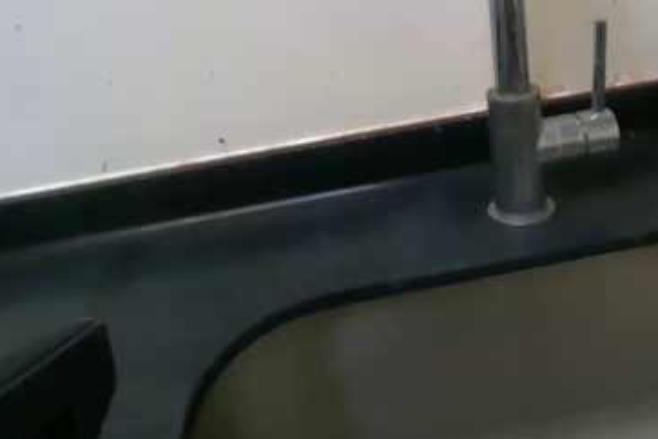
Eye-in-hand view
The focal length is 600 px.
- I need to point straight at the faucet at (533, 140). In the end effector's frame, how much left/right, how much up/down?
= right by 3.5 in / down by 4.6 in
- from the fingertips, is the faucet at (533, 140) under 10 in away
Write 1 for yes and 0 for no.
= 0
